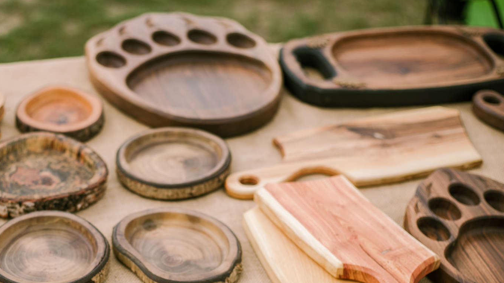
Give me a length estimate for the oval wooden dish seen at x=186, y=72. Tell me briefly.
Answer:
Somewhere around 0.4 metres.
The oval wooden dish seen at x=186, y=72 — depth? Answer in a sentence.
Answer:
It's roughly 1.4 metres from the lens.
